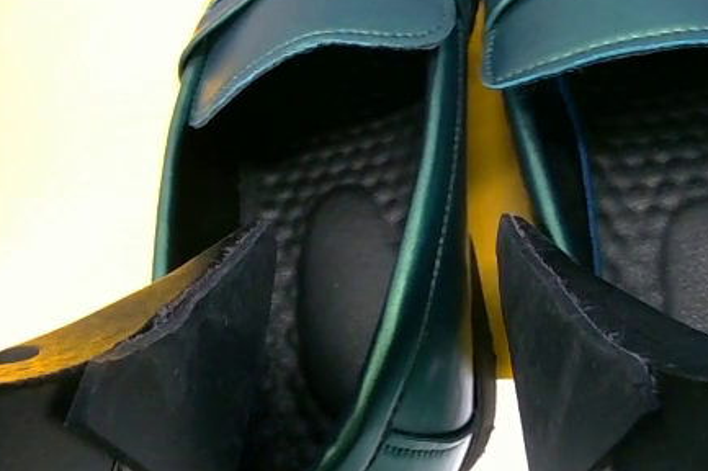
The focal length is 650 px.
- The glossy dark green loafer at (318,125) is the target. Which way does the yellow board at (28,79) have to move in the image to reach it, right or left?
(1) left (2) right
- 2
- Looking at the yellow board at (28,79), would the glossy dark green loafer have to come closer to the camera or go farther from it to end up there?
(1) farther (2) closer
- 1
